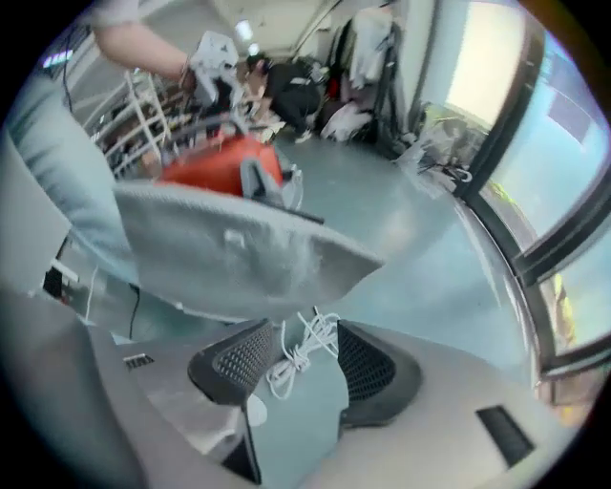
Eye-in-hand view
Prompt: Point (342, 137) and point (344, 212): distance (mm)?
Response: 936 mm

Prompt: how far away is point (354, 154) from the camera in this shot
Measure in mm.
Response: 1038 mm

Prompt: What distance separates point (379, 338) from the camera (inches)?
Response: 2.7 in

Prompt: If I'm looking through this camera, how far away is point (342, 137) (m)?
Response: 1.110 m

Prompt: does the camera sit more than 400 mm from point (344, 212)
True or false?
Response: True

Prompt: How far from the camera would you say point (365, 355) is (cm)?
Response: 7.1 cm

